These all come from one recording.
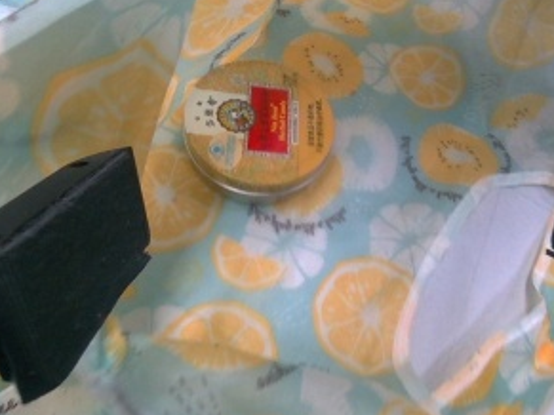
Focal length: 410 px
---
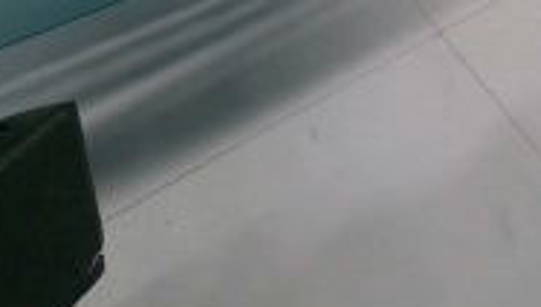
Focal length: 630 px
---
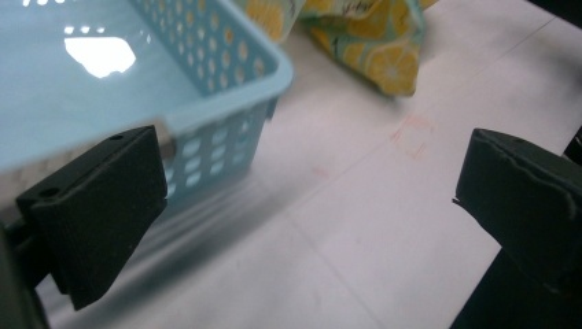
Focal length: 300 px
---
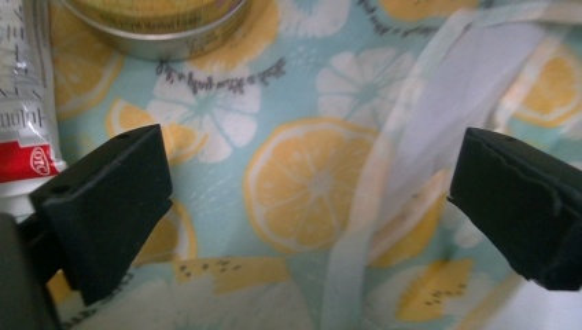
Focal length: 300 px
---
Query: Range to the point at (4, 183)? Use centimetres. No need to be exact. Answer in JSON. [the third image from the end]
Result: {"answer_cm": 7}
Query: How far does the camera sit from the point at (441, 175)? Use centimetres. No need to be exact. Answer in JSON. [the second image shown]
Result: {"answer_cm": 14}
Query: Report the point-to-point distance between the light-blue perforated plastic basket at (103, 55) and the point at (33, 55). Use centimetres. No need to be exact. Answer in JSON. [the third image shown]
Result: {"answer_cm": 4}
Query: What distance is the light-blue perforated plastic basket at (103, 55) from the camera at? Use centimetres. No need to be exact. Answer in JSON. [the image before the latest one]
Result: {"answer_cm": 23}
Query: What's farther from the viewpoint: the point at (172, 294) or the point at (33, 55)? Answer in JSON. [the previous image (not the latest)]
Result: {"answer": "point at (33, 55)"}
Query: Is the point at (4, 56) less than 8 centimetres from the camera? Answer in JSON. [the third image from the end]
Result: {"answer": false}
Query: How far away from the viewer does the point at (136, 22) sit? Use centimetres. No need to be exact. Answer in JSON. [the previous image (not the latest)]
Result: {"answer_cm": 26}
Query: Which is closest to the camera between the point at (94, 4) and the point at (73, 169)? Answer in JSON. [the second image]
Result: {"answer": "point at (73, 169)"}
